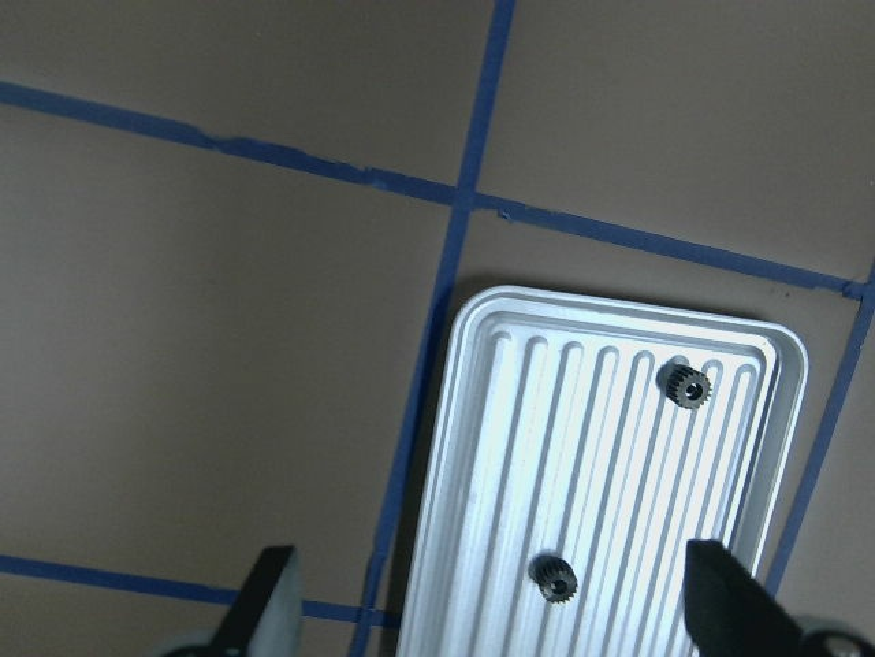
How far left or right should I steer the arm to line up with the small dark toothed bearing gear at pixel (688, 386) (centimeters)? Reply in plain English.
The lateral move that lines the hand up with the small dark toothed bearing gear at pixel (688, 386) is 12.2 cm right.
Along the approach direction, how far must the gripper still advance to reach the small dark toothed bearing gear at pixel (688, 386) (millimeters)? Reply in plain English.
Measured along the approach axis, the fingertips are short of the small dark toothed bearing gear at pixel (688, 386) by 188 mm.
